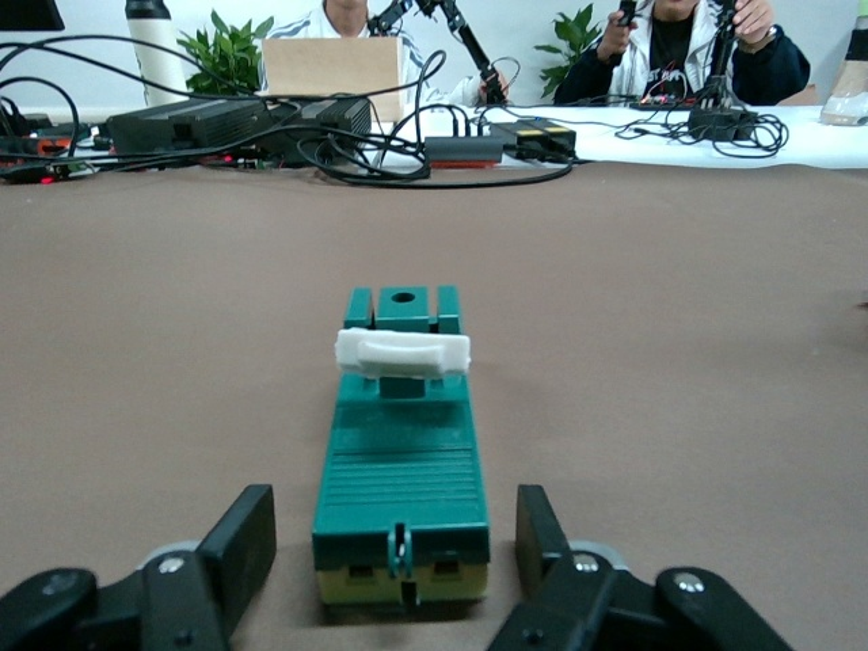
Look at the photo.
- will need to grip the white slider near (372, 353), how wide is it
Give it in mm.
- Roughly 12 millimetres.
